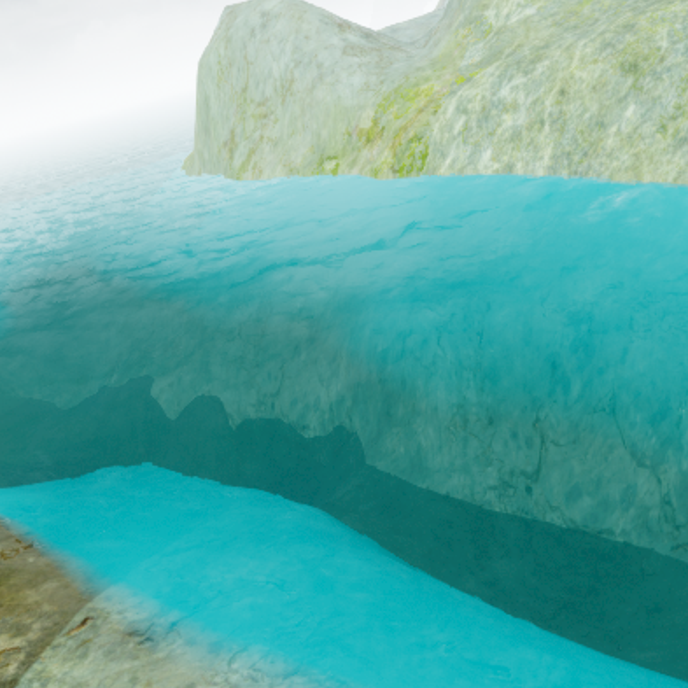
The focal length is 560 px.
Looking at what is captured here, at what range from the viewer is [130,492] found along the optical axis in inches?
429

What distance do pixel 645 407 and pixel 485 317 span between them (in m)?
4.63

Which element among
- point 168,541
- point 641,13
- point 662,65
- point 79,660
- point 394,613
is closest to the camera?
point 79,660

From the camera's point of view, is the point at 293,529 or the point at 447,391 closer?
the point at 293,529

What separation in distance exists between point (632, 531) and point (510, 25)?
19.3m

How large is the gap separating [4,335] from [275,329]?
17.2 meters

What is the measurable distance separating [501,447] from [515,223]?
23.5 ft

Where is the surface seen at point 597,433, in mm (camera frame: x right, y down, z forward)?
(6042, 2089, 13230)

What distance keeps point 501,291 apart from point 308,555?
1016 centimetres

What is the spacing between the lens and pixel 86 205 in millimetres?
50646

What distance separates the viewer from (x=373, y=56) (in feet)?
87.8

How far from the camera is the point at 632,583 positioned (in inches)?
475

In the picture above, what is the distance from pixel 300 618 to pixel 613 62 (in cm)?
1742

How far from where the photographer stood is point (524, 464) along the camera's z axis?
14.4 meters

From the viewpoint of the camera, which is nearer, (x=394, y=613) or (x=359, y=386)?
(x=394, y=613)

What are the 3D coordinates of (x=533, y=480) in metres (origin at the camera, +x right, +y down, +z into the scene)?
(4.81, 3.42, 14.26)

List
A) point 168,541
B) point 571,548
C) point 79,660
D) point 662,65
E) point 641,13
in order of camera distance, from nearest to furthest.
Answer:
point 79,660
point 168,541
point 571,548
point 662,65
point 641,13

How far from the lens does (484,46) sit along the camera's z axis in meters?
22.1

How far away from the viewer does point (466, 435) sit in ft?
49.8

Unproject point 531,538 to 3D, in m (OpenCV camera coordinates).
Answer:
(4.56, 4.67, 13.72)

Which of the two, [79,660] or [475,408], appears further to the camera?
[475,408]

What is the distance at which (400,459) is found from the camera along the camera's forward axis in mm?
16520

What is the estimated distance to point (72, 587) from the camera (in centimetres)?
712
